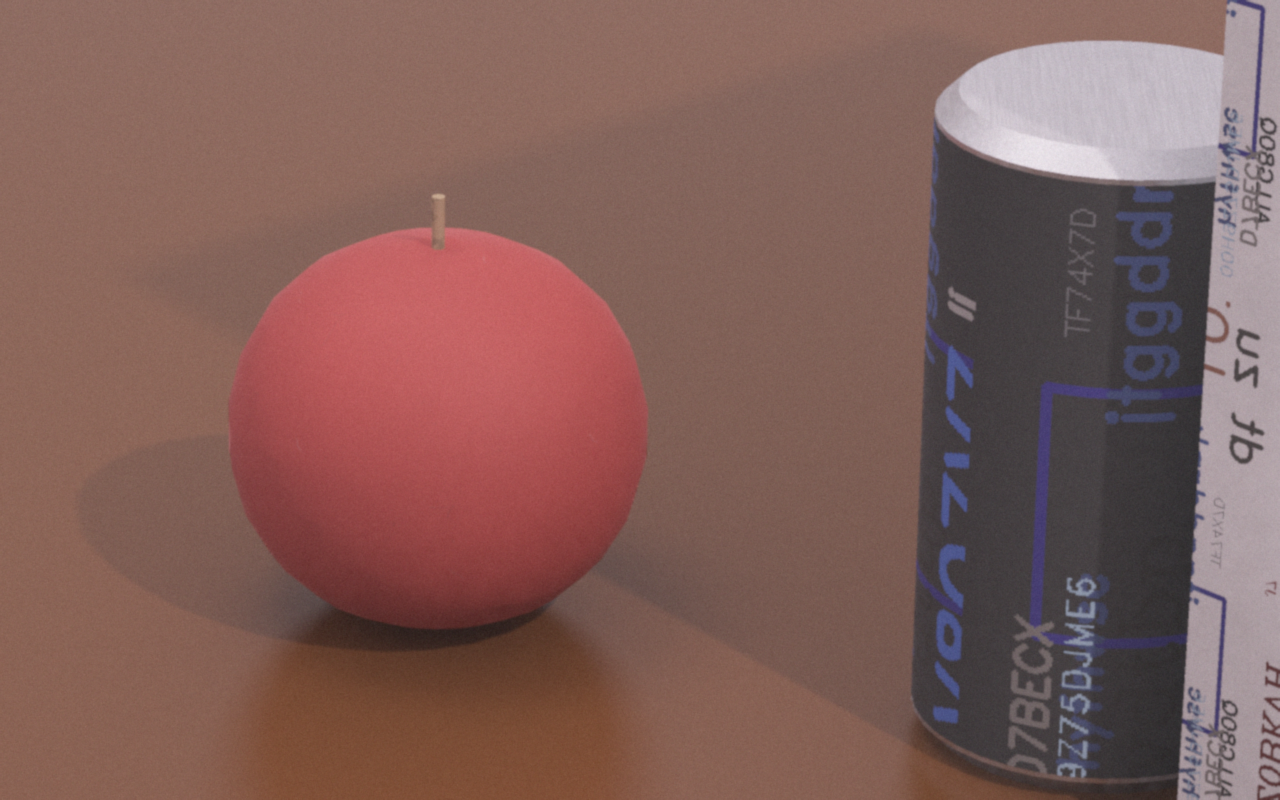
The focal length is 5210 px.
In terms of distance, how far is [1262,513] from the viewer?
2.867 ft

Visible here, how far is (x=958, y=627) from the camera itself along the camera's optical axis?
928 mm

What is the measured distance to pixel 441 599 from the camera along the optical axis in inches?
37.91

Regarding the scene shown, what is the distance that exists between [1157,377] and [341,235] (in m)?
0.330

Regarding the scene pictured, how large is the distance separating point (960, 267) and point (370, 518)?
123 millimetres

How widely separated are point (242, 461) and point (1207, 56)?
194 millimetres

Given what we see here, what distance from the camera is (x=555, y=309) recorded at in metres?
0.963

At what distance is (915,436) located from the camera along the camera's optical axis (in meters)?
1.080

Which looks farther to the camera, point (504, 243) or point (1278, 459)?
point (504, 243)

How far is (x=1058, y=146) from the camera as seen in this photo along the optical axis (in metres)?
0.886

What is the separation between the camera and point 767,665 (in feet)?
3.206

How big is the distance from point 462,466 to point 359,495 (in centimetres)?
2.0

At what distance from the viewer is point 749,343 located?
1127mm

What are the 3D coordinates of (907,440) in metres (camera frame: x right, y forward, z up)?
(0.055, 1.078, -0.008)

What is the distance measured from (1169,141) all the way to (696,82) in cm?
40.6

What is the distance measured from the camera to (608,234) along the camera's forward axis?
1187mm

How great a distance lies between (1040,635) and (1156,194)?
8.5 centimetres

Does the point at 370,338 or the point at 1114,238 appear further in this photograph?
the point at 370,338

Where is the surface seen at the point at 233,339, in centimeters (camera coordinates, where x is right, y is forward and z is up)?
(-8.8, 112.4, 1.3)

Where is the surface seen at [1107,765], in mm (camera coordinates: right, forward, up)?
(83, 924, -65)

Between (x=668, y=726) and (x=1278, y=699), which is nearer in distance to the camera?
(x=1278, y=699)
